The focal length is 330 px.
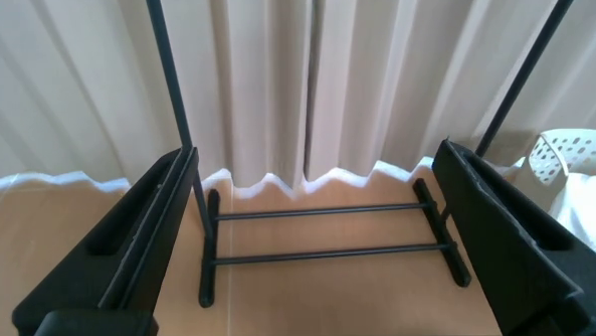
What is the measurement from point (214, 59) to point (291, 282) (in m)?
0.667

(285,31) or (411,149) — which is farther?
(411,149)

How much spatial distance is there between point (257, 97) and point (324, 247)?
51.5 centimetres

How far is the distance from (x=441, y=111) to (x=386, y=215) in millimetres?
397

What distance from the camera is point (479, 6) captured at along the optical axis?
888 mm

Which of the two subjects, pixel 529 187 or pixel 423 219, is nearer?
pixel 529 187

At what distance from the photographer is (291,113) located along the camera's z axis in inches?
39.61

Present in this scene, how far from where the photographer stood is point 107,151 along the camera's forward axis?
1080mm

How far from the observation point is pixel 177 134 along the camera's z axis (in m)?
1.040

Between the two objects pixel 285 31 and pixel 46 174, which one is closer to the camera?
pixel 285 31

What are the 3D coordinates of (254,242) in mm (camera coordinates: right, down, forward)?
(-141, 242, 1063)

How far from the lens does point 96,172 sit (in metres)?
1.151

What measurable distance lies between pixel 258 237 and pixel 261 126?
14.35 inches

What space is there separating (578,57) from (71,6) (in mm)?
1388

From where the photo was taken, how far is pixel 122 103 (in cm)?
93.9

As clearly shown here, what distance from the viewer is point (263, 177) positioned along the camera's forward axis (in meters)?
1.223

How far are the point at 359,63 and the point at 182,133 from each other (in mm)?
545

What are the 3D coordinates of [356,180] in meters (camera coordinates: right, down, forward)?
(0.225, 0.048, 1.285)

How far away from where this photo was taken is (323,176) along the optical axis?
1288 mm

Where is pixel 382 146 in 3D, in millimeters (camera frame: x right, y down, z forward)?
(314, -81, 1240)

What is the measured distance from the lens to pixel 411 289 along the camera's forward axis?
3.173ft
